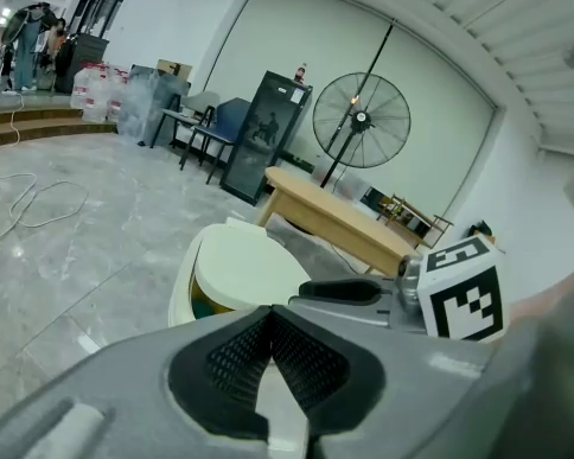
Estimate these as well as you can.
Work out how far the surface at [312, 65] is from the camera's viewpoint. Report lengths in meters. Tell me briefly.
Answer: Measured from the camera, the surface at [312, 65] is 1.539 m away.
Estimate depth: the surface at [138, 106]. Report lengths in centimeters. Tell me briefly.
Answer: The surface at [138, 106] sits 122.8 cm from the camera.
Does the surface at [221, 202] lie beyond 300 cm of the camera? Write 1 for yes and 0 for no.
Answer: 0
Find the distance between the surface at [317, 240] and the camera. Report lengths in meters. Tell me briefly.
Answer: Seen from the camera, the surface at [317, 240] lies at a depth of 1.602 m.
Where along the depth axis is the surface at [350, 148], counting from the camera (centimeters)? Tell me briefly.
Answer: The surface at [350, 148] has a depth from the camera of 138.8 cm.
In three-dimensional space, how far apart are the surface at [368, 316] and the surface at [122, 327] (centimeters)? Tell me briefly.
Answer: From the surface at [368, 316] to the surface at [122, 327] it is 63.9 cm.
